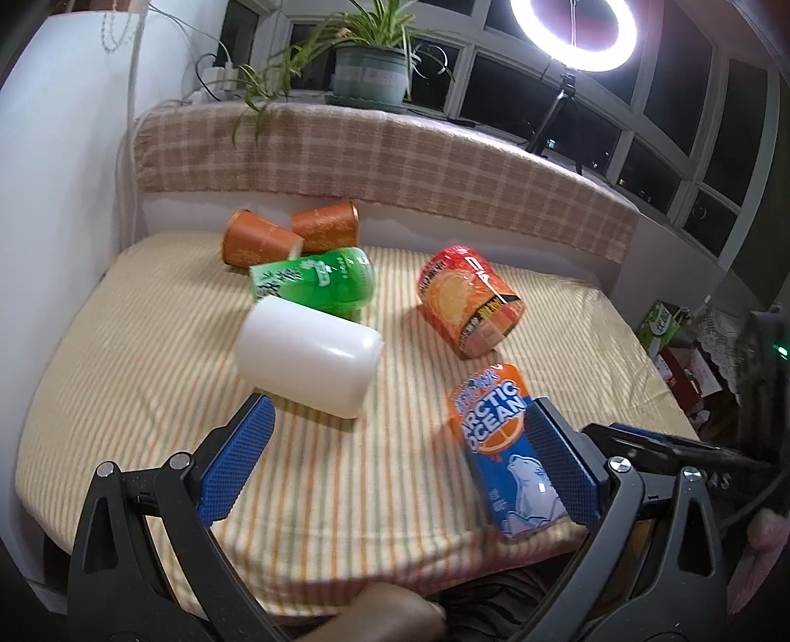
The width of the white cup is seven centimetres.
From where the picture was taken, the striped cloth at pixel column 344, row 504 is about seventeen centimetres away.
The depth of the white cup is nineteen centimetres.
